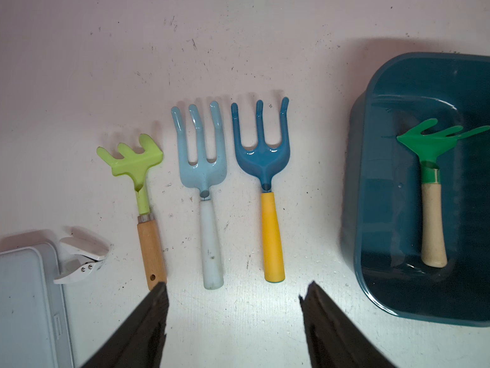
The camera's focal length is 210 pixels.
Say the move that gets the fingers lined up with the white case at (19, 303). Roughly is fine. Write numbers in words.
left twenty-six centimetres, then down sixteen centimetres
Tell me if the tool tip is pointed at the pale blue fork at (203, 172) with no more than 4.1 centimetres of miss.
no
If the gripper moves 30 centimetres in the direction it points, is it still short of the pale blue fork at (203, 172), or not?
no
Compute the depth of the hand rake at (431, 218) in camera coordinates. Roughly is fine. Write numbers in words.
twenty-five centimetres
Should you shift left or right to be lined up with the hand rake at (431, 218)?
right
